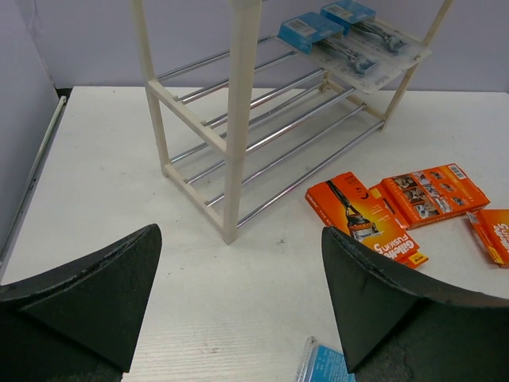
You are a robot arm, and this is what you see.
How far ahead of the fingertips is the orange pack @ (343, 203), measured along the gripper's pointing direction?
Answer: Approx. 24.2 centimeters.
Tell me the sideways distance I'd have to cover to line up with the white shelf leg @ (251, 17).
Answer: Right: 0.2 centimeters.
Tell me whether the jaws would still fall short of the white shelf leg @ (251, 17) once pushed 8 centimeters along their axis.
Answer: Yes.
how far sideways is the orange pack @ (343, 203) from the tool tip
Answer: Right: 15.4 centimeters.
